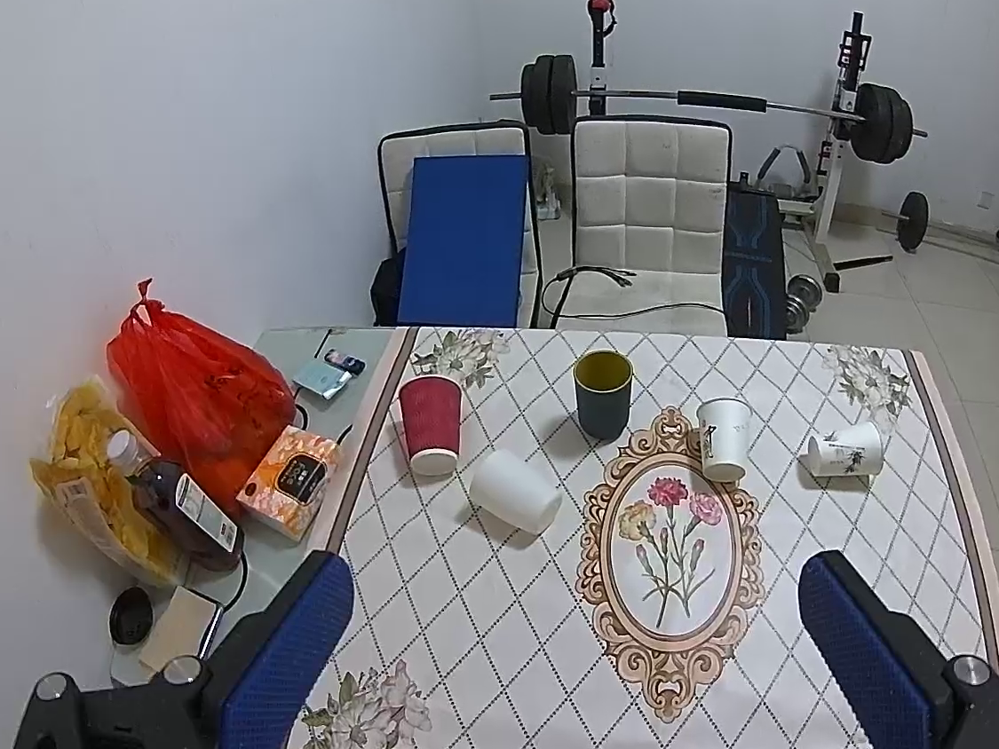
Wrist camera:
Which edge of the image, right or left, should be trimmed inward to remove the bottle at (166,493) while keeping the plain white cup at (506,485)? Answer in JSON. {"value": "left"}
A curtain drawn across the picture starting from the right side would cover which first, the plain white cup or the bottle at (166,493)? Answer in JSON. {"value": "the plain white cup"}
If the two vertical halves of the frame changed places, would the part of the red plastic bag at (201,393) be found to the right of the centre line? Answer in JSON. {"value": "yes"}
